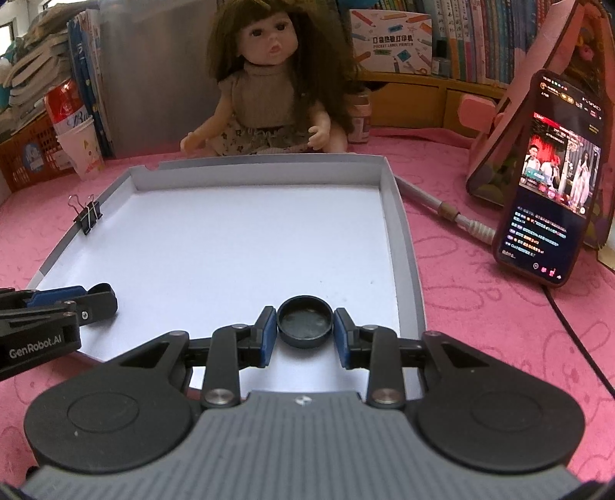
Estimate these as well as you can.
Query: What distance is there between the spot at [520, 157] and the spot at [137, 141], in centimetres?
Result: Just about 52.3 centimetres.
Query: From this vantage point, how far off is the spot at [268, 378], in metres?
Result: Estimated at 0.152 metres.
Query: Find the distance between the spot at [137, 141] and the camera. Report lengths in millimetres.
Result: 409 millimetres or so.
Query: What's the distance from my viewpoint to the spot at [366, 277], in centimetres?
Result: I'd estimate 20.0 centimetres.
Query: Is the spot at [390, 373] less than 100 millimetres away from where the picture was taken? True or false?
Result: True.
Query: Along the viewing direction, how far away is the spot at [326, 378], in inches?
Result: Around 5.9 inches.
